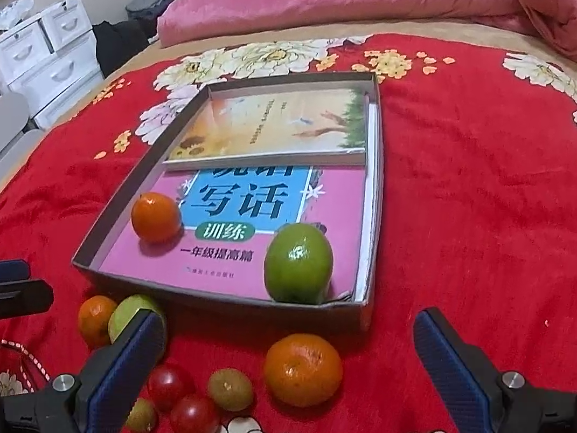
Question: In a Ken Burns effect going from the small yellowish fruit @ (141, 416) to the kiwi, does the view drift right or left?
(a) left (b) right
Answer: (b)

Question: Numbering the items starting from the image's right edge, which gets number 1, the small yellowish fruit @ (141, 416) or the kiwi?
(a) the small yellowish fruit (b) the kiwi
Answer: (b)

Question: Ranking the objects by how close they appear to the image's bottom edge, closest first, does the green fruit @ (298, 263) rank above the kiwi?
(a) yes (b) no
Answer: (b)

